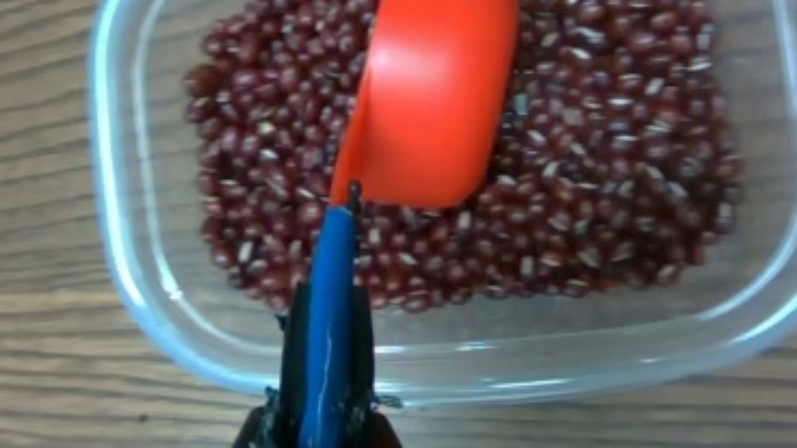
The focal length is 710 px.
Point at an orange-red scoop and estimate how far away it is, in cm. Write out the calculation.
Pixel: (429, 98)
Edge pixels: (367, 70), (501, 106)
Span in pixels = √((501 − 367)² + (106 − 70)²) = 139 px
True span ≈ 3.2 cm
Depth = focal length × true span ÷ span in pixels = 710 × 3.2 ÷ 139 = 16.3 cm
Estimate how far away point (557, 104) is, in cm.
18.4
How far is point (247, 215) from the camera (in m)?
0.19
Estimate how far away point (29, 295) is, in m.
0.25
